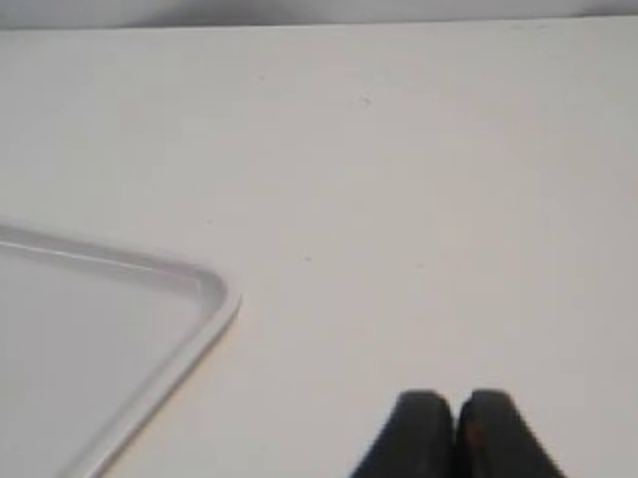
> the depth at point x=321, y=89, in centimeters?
63.7
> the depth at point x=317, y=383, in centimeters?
39.9
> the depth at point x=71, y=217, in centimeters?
52.0
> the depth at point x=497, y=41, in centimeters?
69.1
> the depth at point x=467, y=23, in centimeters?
72.2
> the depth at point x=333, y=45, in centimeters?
70.1
